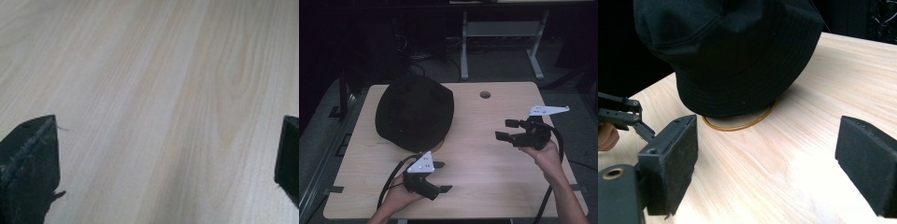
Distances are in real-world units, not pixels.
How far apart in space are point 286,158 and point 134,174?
10.1 centimetres

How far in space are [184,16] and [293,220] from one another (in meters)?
0.181

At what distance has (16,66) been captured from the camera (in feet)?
0.740

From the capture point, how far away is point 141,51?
0.243 meters

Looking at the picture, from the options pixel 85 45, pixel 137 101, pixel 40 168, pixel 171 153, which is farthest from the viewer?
pixel 85 45

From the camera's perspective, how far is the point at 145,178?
0.586 feet

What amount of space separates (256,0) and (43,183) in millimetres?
274

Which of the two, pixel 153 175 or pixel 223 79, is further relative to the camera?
pixel 223 79

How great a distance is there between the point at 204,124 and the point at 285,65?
89mm

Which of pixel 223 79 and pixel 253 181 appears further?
pixel 223 79

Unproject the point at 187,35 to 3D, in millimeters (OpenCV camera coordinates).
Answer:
(31, -63, 257)

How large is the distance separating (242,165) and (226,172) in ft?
0.038

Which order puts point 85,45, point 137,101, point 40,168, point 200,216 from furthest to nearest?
1. point 85,45
2. point 137,101
3. point 200,216
4. point 40,168

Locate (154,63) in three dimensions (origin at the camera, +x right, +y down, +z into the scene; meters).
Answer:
(0.004, -0.036, 0.235)

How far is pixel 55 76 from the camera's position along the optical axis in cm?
22.2

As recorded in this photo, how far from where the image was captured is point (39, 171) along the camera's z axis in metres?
0.081

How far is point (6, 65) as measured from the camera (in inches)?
8.89

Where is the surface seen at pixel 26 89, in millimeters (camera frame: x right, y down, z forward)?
(-85, -15, 213)

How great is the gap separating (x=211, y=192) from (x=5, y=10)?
225 mm

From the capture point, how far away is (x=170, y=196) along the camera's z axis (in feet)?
0.569

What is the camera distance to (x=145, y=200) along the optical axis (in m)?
0.171

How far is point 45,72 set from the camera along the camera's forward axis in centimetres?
22.4
